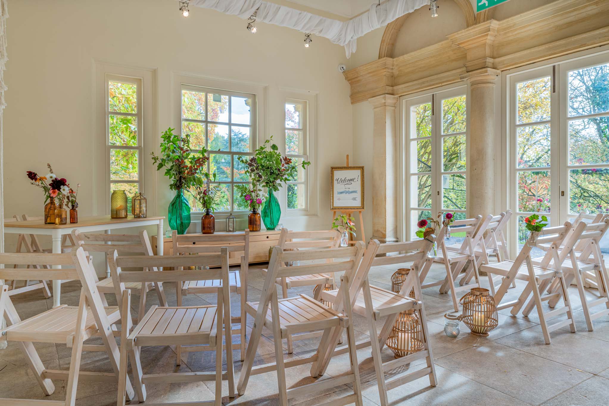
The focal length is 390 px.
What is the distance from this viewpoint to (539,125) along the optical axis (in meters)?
4.83

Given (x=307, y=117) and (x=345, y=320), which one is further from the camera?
(x=307, y=117)

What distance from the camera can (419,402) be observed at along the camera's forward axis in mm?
2053

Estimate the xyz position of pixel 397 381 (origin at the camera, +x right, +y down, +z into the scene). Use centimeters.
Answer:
(50, 95, 207)

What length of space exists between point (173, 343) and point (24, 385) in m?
1.21

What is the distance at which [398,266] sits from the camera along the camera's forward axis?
580 cm

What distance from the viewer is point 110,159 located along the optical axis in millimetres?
5301

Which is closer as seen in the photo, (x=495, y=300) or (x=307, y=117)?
(x=495, y=300)

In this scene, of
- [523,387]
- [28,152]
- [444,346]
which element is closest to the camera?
[523,387]

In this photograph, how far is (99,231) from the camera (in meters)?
5.32

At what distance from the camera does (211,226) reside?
18.2 ft

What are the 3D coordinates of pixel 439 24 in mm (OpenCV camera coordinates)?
(2045, -2692, 5863)

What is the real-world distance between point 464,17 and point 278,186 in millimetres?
3691

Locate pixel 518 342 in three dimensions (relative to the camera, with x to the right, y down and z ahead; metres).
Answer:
(1.57, 1.02, 2.84)

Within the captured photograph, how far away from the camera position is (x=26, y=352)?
200cm

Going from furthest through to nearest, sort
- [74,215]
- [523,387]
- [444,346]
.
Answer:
[74,215]
[444,346]
[523,387]

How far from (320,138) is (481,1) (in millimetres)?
3613

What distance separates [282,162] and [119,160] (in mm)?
2317

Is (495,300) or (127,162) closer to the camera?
(495,300)

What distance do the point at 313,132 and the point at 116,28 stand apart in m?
3.37

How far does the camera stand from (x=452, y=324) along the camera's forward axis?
2959mm

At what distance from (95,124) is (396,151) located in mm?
4625

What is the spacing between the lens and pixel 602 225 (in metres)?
3.25
